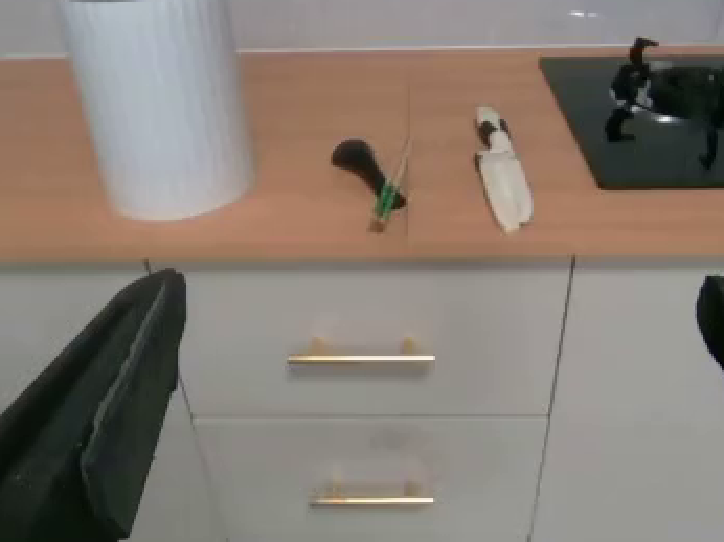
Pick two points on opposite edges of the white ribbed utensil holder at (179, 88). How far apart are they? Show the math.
Actual span ≈ 13.0 cm
Opposite edges: (84, 105), (239, 78)
Apparent span = √((239 − 84)² + (105 − 78)²) = 157 px
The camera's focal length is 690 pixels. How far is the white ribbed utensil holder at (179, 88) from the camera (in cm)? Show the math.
Depth = focal length × actual span ÷ apparent span = 690 × 13.0 ÷ 157 = 57.1 cm
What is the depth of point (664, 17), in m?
1.008
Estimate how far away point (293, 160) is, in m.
0.708
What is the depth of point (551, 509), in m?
0.829
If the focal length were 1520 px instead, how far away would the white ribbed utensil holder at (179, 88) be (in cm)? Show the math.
Depth = focal length × actual span ÷ apparent span = 1520 × 13.0 ÷ 157 = 125.9 cm
